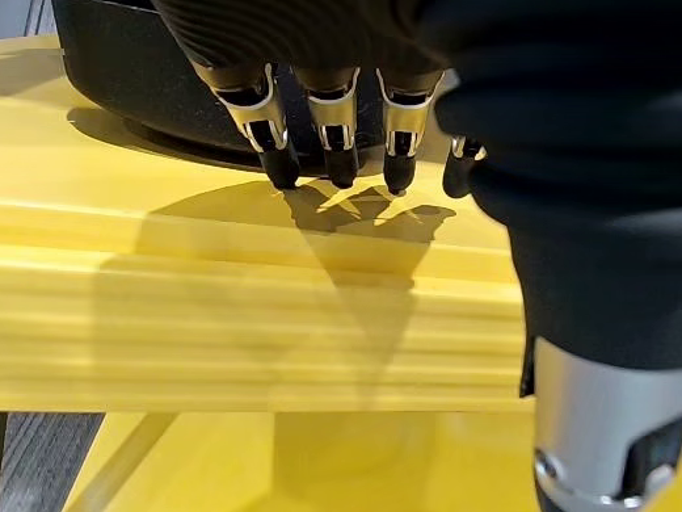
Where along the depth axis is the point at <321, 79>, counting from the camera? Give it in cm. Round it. 12 cm
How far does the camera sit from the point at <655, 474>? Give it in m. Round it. 0.06 m
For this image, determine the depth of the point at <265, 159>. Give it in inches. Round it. 6 in
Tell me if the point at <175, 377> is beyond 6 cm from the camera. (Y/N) Y
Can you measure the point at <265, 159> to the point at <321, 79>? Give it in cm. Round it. 3 cm
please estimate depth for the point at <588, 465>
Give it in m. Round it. 0.06 m
